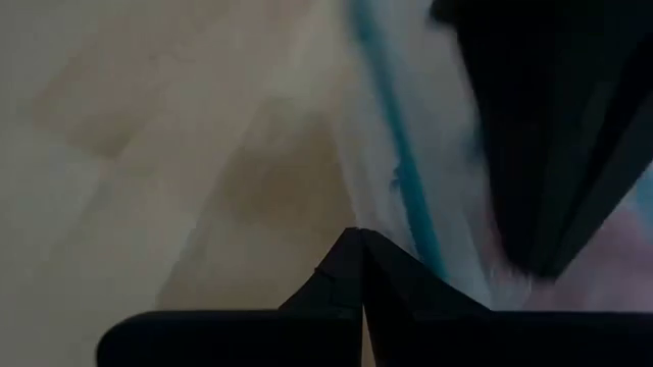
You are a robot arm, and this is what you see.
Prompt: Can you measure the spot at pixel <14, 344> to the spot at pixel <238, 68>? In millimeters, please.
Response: 146 millimeters.

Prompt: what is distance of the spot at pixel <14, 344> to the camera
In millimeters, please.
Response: 114 millimeters.

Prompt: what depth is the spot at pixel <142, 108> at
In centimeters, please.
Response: 15.5 centimeters.

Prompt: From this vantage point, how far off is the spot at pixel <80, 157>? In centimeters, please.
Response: 14.0 centimeters.

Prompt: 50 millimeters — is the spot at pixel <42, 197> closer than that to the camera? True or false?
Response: False.

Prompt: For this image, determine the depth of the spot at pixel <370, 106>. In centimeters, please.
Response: 19.4 centimeters.

